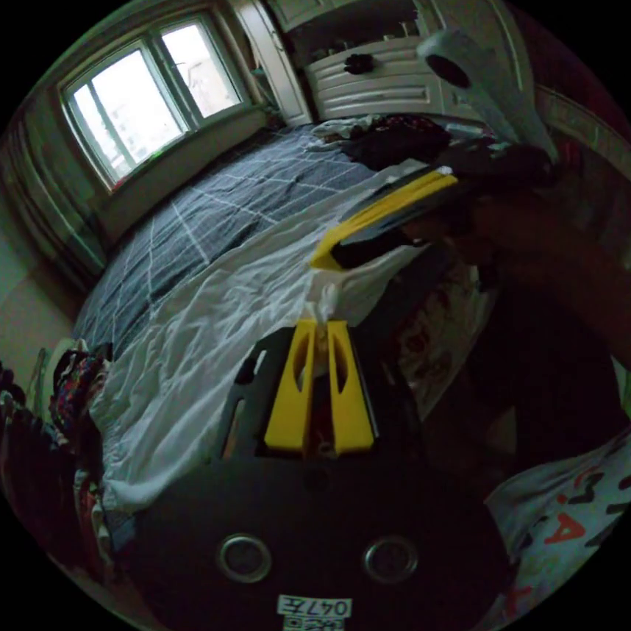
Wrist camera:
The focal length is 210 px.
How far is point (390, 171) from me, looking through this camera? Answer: Looks like 21.7 in.
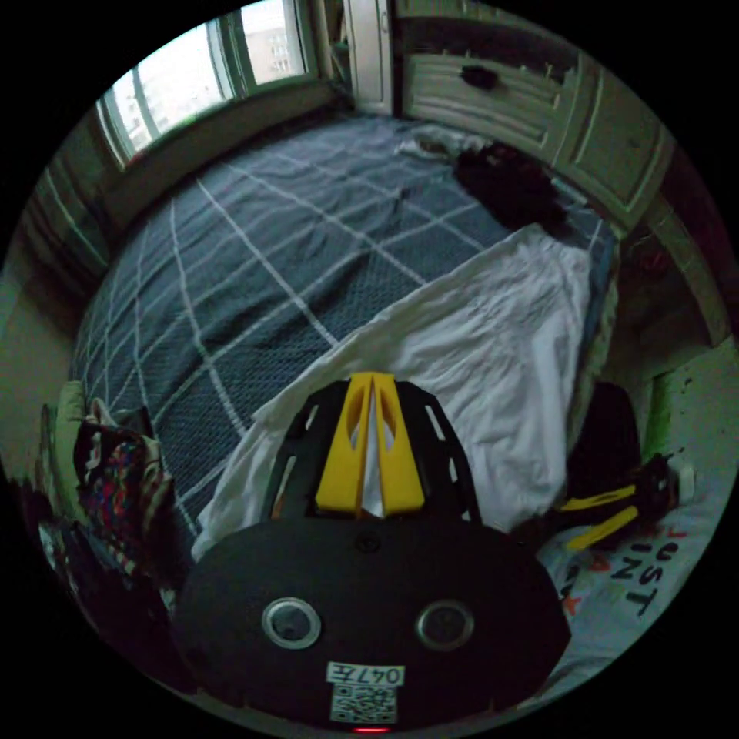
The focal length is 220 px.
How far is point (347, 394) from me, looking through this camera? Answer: Looks like 4.1 in.
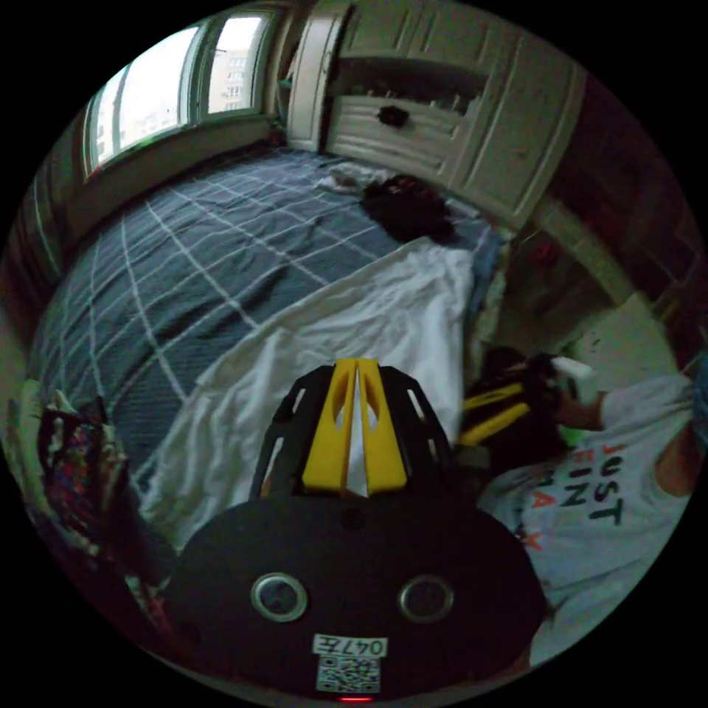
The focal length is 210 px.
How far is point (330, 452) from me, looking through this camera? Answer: Looks like 2.8 in.
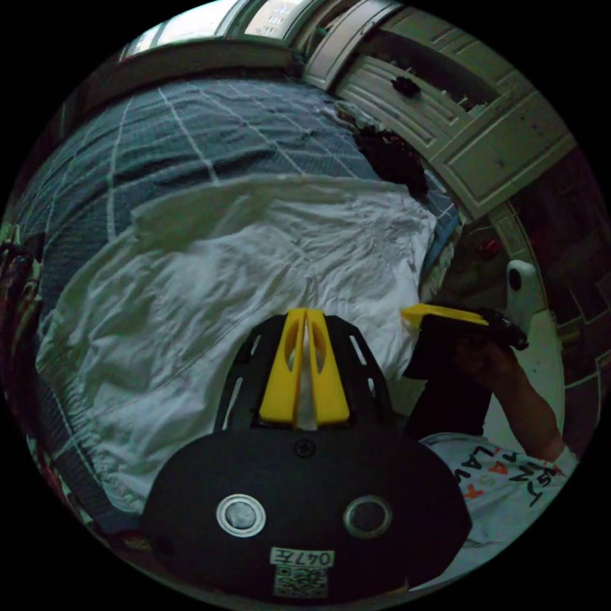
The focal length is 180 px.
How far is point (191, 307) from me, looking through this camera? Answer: Looks like 7.0 in.
